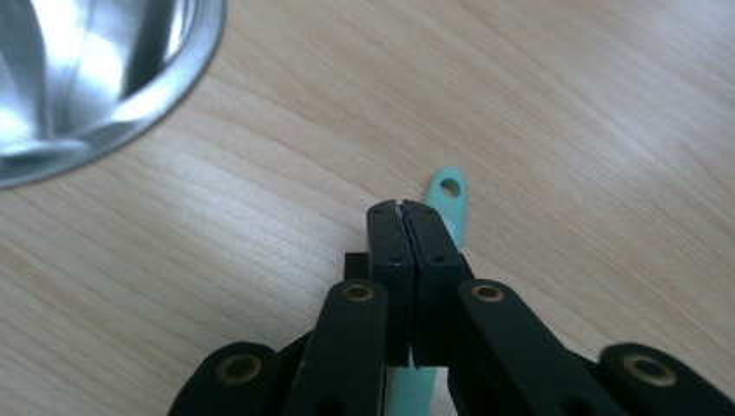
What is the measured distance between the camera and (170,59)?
13.0 centimetres

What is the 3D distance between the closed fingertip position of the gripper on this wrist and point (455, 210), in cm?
2.9

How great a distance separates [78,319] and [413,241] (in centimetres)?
9.4

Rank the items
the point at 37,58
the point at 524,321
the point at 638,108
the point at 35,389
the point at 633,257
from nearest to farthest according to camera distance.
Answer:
the point at 524,321, the point at 35,389, the point at 37,58, the point at 633,257, the point at 638,108

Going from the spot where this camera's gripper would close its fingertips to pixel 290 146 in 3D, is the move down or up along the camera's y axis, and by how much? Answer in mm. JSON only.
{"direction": "up", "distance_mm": 28}

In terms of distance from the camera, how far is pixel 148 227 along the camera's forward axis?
114 mm

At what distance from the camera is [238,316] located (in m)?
0.11

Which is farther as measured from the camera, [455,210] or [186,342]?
[455,210]

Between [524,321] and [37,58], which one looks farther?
[37,58]

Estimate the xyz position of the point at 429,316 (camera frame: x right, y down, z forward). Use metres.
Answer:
(0.013, 0.022, 0.076)

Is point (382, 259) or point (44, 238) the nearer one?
point (382, 259)

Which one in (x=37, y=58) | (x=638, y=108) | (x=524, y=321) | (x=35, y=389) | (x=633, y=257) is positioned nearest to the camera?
(x=524, y=321)

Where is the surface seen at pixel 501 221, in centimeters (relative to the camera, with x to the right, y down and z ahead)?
(4.9, 0.5, 13.7)

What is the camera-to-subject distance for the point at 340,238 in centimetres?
12.4

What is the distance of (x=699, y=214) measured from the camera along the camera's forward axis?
156 millimetres

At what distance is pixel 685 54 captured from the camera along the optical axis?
7.34 inches

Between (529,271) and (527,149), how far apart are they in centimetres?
4.9

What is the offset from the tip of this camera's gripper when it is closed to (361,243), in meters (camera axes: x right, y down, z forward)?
(-0.011, 0.005, 0.012)

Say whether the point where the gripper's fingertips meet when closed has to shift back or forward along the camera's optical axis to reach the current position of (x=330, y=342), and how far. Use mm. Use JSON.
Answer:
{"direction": "back", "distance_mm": 55}

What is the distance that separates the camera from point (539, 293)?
0.13 meters

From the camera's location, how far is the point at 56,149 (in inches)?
4.51

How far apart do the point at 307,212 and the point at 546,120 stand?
0.350 feet

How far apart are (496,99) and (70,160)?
153mm

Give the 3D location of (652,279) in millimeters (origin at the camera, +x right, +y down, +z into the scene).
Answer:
(108, 27, 142)

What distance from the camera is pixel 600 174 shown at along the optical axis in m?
0.15

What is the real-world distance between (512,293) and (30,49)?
0.531ft

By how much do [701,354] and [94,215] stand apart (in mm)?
210
